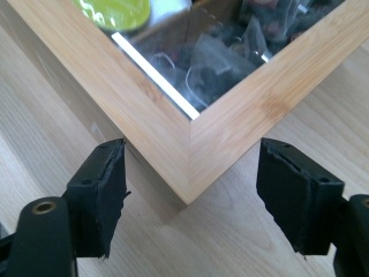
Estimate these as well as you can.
What's the length of the vector from the surface at (340, 69) to the lime pod at (114, 12)? 21.5cm
How far from the camera would you say the lime pod at (114, 12) is? 14.1cm
Need depth of the surface at (340, 69) from the camera. 24.6cm
Report the depth value at the surface at (117, 186). 8.3cm
i need the depth for the surface at (279, 86) 11.3cm
Which is nearer to us in this shot, the surface at (133, 205) or the surface at (117, 197)? The surface at (117, 197)
